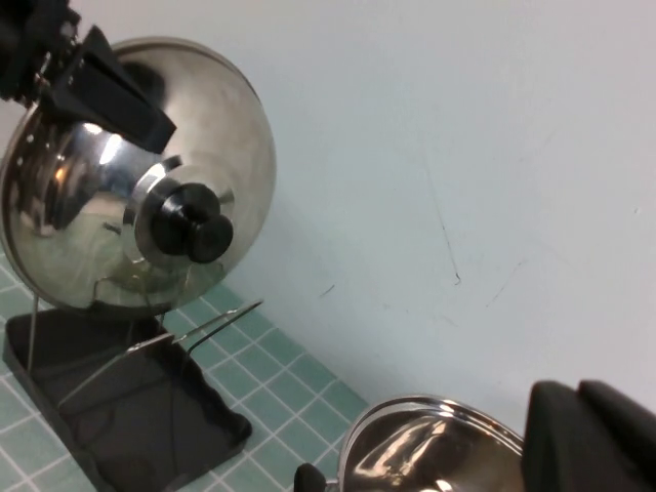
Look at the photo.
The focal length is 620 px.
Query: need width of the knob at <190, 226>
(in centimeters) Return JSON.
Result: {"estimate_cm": 5.9}
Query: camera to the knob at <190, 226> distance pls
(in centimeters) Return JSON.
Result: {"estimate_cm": 43.4}
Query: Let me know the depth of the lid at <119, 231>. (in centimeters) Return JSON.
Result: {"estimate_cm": 41.8}
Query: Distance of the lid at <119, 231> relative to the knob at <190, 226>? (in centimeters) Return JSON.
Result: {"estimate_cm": 4.7}
